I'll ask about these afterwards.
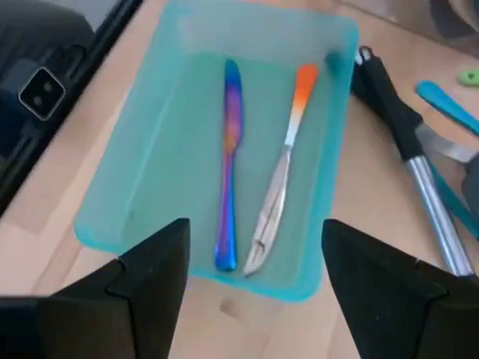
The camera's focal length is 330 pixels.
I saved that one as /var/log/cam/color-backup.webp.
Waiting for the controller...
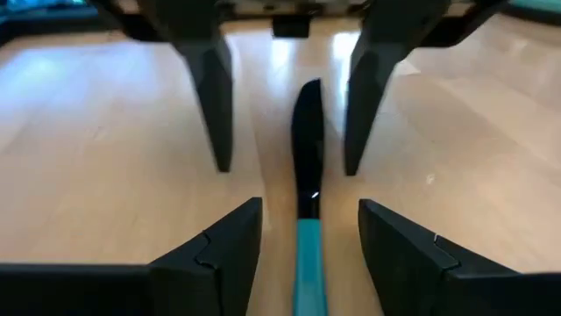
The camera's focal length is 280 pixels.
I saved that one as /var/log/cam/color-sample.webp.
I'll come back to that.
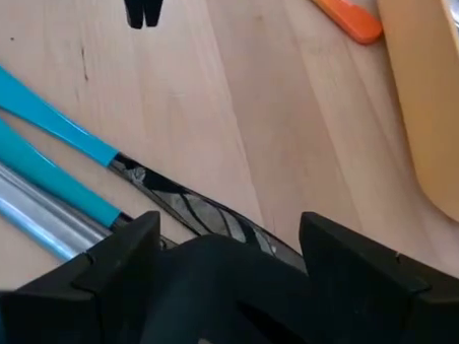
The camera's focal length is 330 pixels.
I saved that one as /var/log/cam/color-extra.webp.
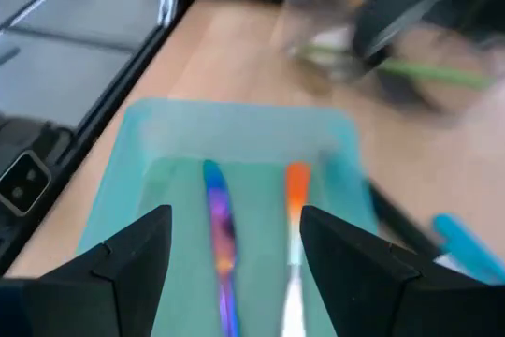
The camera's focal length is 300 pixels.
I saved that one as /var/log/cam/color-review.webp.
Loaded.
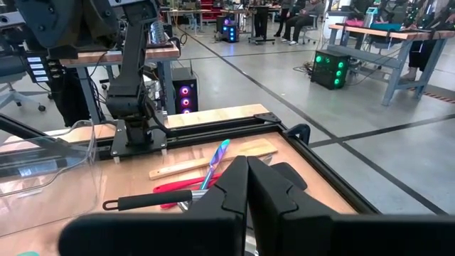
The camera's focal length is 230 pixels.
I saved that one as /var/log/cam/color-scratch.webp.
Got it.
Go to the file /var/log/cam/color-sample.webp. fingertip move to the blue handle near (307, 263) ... 0.2 cm left, 0.9 cm down, 2.0 cm back
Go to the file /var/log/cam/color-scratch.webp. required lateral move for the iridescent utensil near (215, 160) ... Left
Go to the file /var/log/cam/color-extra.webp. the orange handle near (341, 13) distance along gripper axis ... 12.9 cm
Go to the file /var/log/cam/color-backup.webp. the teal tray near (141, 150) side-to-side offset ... 10.3 cm left
